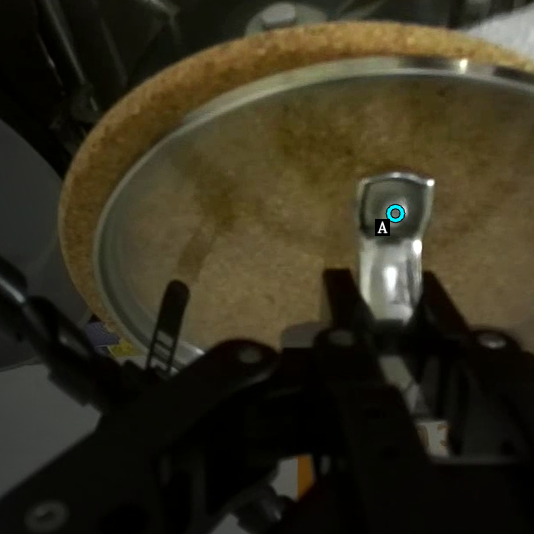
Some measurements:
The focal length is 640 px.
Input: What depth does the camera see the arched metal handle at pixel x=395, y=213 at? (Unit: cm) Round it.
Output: 15 cm
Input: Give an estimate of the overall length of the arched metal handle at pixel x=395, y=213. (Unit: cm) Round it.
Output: 4 cm
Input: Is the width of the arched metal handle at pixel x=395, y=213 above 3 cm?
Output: No
